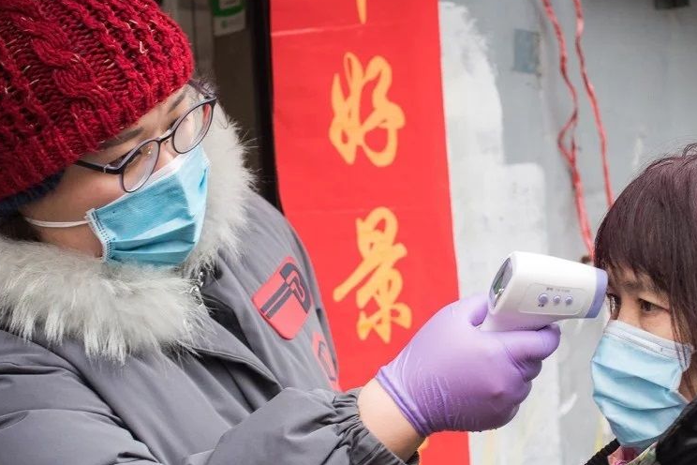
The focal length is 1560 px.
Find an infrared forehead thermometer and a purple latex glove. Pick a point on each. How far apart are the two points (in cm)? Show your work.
Infrared forehead thermometer: at (542, 292), depth ≈ 116.9 cm
Purple latex glove: at (465, 371), depth ≈ 116.9 cm
Offset across the image ≈ 8.3 cm
Depth offset = 116.9 - 116.9 = 0.0 cm
Total distance = √(offset across the image² + depth offset²) = √(8.3² + 0.0²) = 8.3 cm
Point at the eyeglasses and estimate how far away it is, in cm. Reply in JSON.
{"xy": [153, 146], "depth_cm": 131.5}
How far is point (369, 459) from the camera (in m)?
1.145
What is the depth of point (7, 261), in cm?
126.8
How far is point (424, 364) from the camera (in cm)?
117.5
